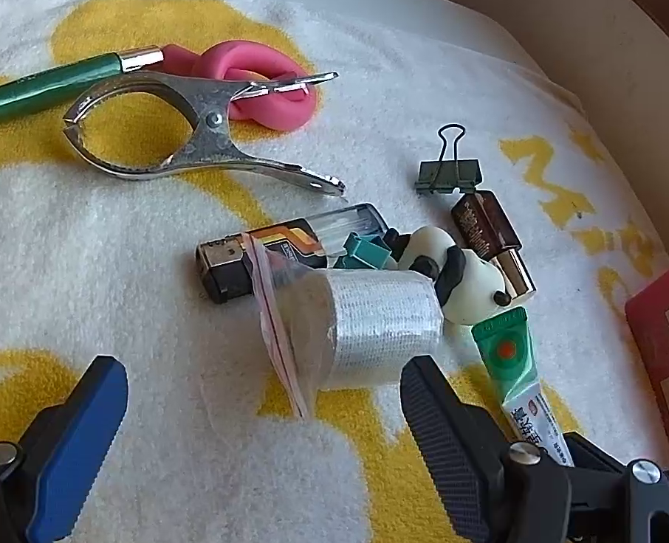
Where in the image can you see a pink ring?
[256,67]

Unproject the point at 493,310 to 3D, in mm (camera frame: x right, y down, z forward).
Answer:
(64, 16, 175)

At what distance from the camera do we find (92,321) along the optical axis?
128 millimetres

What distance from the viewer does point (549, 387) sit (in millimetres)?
195

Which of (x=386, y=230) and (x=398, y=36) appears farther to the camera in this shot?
(x=398, y=36)

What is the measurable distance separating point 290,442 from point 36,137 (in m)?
0.154

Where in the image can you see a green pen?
(19, 98)

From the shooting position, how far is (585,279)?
0.840 feet

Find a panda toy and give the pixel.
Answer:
(463, 284)

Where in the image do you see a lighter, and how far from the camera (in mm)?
(226, 264), 151 mm

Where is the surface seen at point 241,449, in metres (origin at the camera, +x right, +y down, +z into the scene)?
(-0.027, 0.055, 0.128)

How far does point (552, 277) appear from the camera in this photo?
24.0 centimetres

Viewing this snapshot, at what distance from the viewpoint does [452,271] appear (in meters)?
0.169

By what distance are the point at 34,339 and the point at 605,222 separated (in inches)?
14.55

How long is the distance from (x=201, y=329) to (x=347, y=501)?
7.4 centimetres

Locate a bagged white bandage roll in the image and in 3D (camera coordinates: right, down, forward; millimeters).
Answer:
(374, 327), at (12, 16, 129)

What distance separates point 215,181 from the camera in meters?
0.178

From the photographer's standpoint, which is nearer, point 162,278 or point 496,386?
point 162,278

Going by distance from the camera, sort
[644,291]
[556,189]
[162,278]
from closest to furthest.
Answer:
[162,278] → [644,291] → [556,189]

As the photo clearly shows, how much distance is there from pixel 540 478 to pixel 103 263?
0.141 m

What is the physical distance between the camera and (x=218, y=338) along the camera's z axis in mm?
144

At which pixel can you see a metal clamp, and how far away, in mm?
[167, 136], 180 mm

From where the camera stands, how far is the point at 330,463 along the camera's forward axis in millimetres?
138
